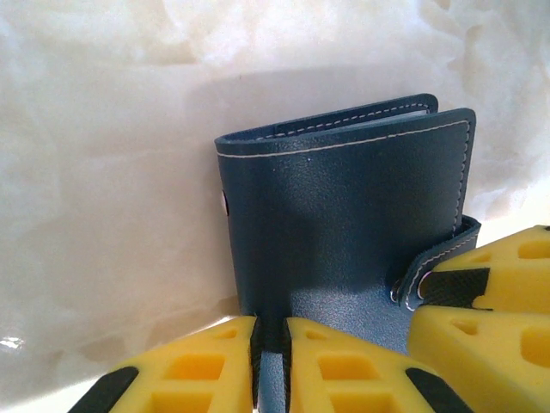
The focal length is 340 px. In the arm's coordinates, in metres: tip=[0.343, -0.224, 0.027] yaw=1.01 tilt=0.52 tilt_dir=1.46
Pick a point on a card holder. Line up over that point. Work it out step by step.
Card holder: at (344, 224)
Where the gripper would land: (272, 332)
Offset right in the picture ≈ 0.016 m
Offset up in the picture ≈ 0.031 m
Picture right, in the arm's axes = (cos(yaw), sin(yaw)) = (cos(1.01), sin(1.01)) = (0.532, 0.847)
Picture up, in the arm's axes = (-sin(yaw), cos(yaw)) = (-0.847, 0.532)
Move = offset right × picture right + offset up × picture up = 0.016 × (0.532, 0.847) + 0.031 × (-0.847, 0.532) = (-0.018, 0.030) m
Target = tip + move = (0.343, -0.224) + (-0.018, 0.030) = (0.325, -0.194) m
Length of the move = √((-0.018)² + 0.030²) = 0.035 m
Lined up before moving (within 0.02 m)? 0.035 ≥ 0.02, so no
